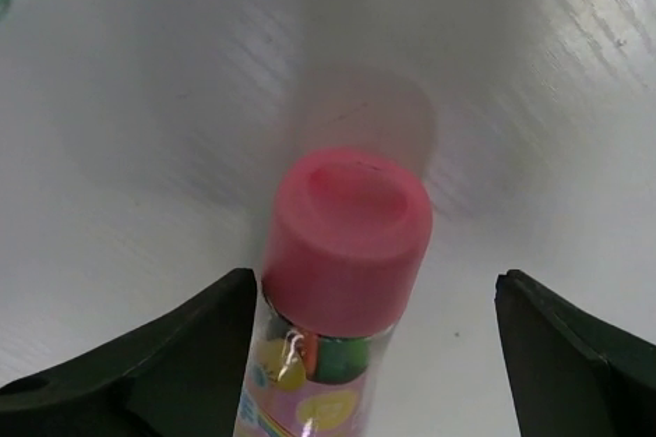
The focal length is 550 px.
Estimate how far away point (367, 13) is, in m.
0.134
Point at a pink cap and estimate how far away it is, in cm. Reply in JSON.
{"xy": [353, 215], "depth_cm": 13.8}
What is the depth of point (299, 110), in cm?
15.1
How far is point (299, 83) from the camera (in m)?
0.146
